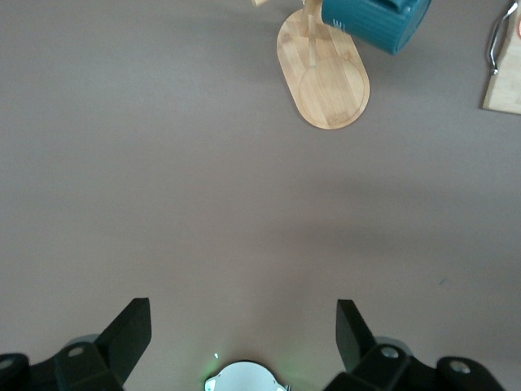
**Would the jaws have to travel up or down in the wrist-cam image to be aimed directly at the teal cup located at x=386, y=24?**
The gripper, to aim squarely at the teal cup located at x=386, y=24, must move in the image up.

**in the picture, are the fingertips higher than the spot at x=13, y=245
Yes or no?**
No.

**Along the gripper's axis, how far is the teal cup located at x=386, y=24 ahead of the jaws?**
The approach-axis offset between the TCP and the teal cup located at x=386, y=24 is 19.2 centimetres.

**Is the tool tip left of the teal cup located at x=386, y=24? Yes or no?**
yes

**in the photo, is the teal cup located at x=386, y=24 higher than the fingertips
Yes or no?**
Yes.

